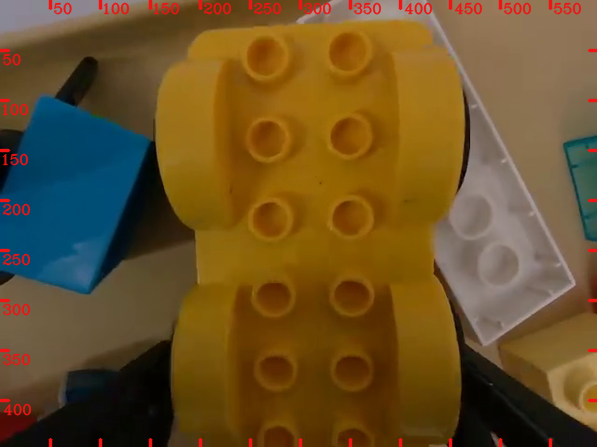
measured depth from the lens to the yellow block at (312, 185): 7.1 cm
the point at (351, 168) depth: 7.1 cm
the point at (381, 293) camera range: 7.3 cm
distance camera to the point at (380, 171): 7.0 cm
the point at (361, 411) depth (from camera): 7.3 cm
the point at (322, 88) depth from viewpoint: 6.9 cm
